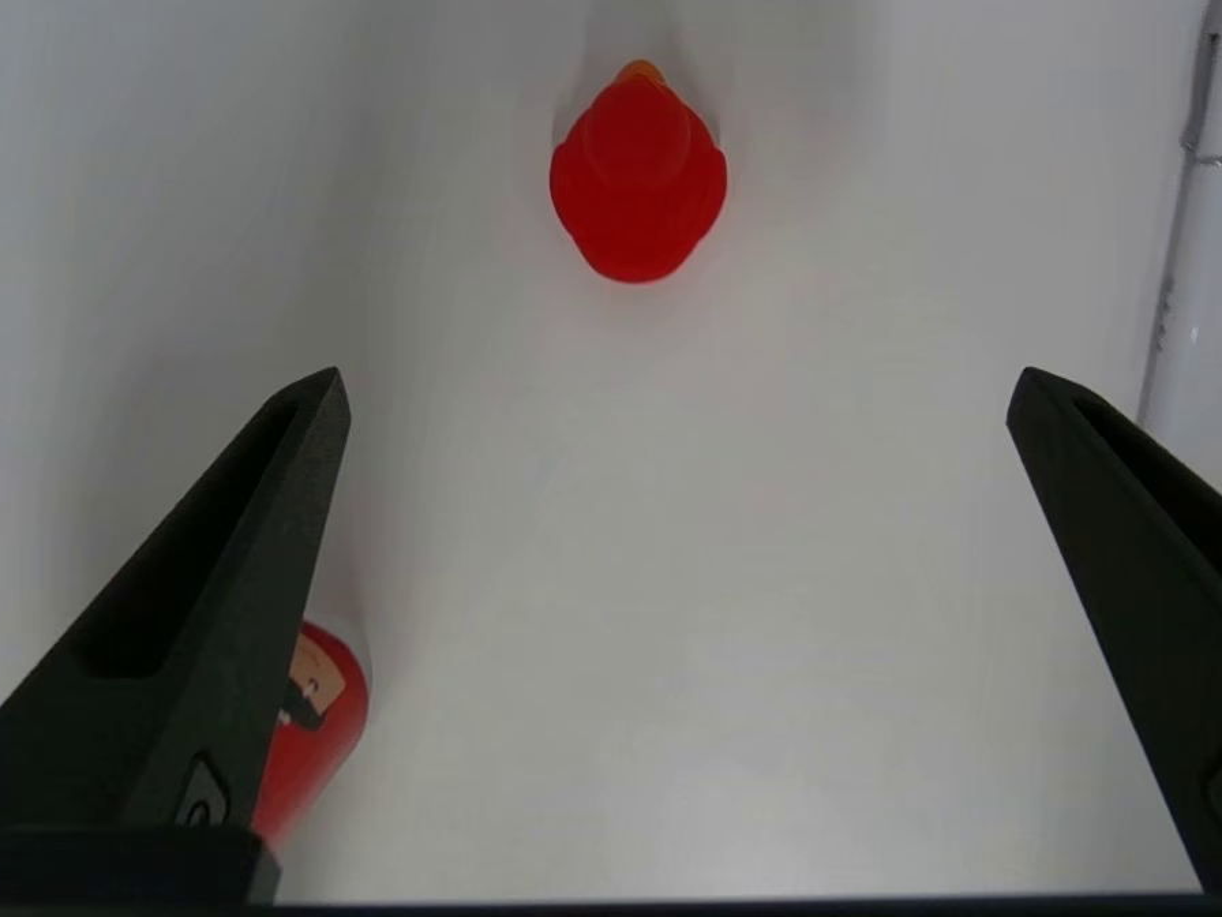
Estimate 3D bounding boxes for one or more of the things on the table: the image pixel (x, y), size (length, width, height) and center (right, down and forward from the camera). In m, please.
red rubber duck: [638, 180]; [0.043, 0.042, 0.042]; [0.008, -0.070, 0.230] m

